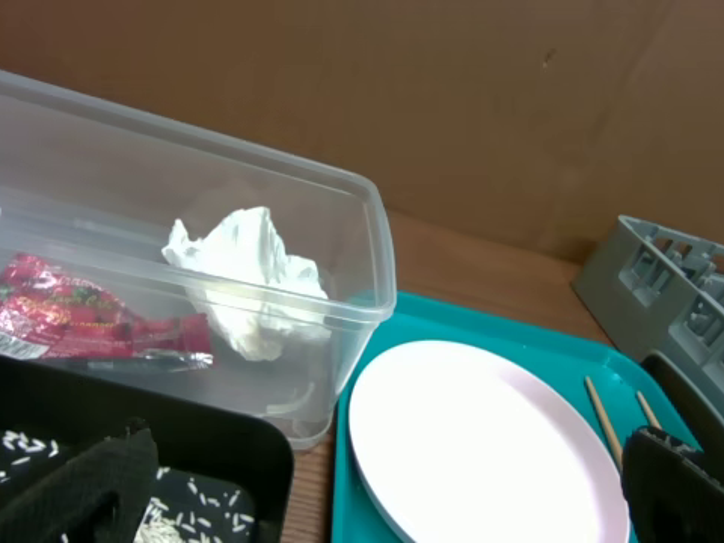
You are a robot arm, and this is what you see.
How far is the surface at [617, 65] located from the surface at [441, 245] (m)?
0.285 m
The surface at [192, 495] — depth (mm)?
243 mm
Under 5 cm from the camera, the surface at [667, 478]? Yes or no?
No
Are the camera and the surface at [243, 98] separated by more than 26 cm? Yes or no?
Yes
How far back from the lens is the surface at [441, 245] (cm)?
59.0 cm
